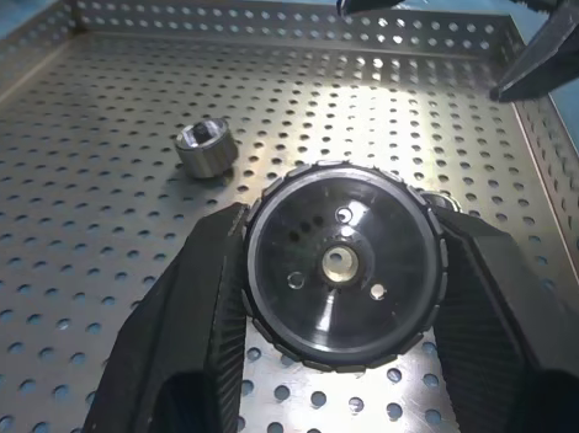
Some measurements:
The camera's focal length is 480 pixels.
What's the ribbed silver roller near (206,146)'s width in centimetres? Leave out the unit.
3.1
